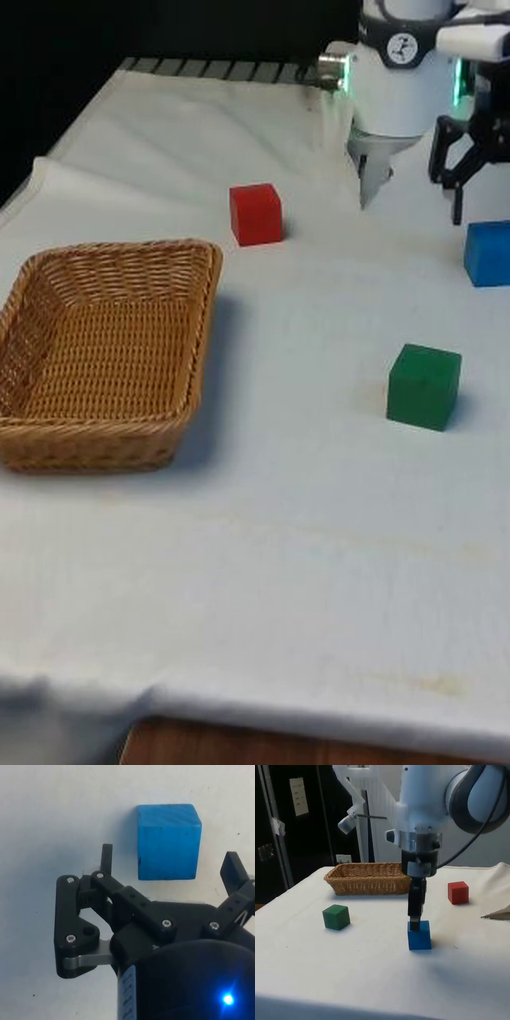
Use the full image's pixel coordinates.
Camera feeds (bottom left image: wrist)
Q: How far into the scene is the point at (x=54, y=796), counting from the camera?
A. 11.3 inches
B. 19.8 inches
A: A
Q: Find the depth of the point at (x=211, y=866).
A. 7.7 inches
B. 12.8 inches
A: B
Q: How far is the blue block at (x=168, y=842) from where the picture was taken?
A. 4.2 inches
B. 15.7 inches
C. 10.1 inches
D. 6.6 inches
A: C
